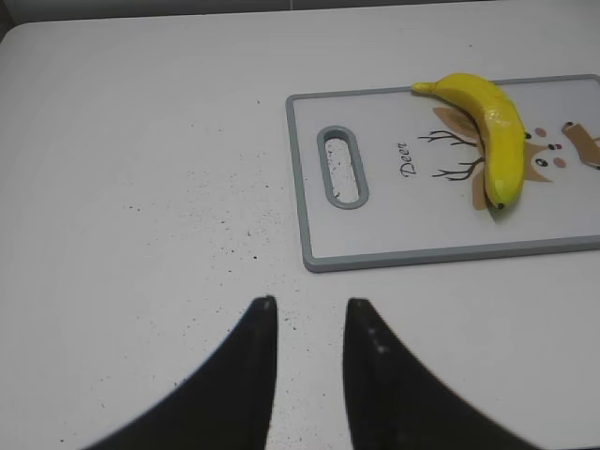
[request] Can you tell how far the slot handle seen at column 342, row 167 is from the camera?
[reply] 0.450 meters
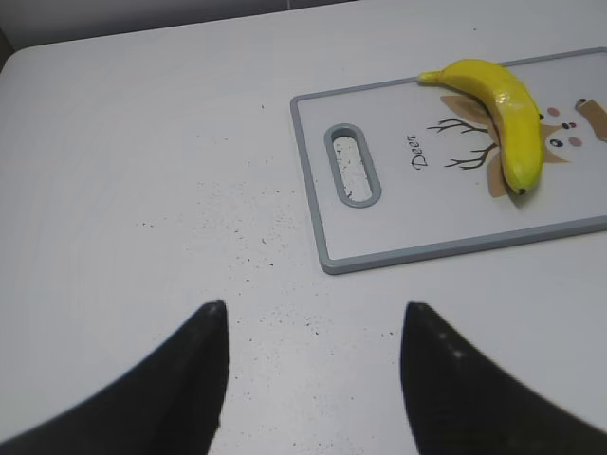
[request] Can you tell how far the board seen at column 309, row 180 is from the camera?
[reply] 0.439 meters
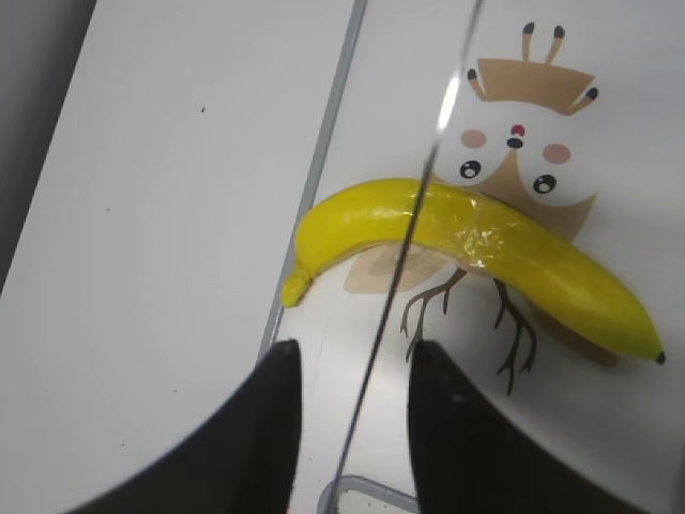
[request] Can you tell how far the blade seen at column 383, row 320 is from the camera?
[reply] 0.287 meters
